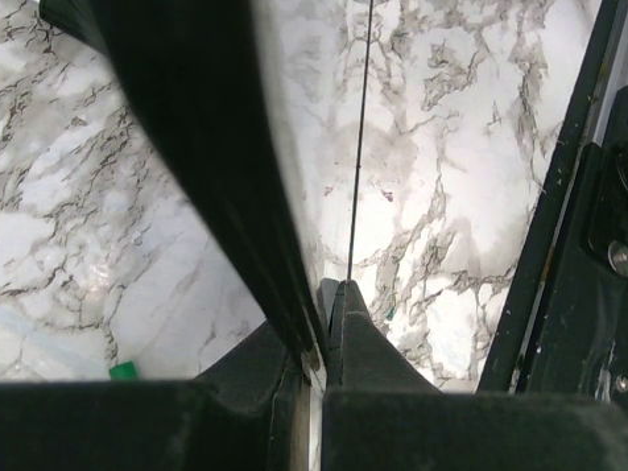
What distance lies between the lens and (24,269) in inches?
9.61

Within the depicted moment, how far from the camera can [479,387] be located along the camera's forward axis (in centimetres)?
32.4

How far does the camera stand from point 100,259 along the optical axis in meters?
0.258

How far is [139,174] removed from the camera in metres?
0.277

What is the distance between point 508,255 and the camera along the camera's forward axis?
0.359 m

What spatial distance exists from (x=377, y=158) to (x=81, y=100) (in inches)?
7.00

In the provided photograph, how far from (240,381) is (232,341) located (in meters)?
0.198

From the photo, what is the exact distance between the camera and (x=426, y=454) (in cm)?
3.0

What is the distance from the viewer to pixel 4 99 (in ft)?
0.863

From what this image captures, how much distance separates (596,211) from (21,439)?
442 millimetres

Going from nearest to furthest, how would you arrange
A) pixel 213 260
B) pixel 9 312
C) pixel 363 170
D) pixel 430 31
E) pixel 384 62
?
1. pixel 9 312
2. pixel 213 260
3. pixel 363 170
4. pixel 384 62
5. pixel 430 31

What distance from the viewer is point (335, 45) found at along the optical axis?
347 millimetres

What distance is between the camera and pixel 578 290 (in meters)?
0.375

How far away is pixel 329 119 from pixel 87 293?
17.4cm

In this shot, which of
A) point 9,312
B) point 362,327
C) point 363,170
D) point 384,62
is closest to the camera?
point 362,327

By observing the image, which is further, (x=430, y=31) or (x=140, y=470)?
(x=430, y=31)

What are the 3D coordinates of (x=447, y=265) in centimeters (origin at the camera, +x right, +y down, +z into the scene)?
(8.8, 2.0, 33.6)

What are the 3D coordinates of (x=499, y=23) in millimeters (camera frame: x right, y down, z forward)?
(161, -185, 436)

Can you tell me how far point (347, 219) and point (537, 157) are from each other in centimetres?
18.7

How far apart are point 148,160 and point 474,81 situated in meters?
0.259

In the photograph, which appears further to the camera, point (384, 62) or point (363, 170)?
point (384, 62)

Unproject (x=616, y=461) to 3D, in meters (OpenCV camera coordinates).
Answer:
(0.018, 0.013, 0.029)

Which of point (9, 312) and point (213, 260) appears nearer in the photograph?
point (9, 312)
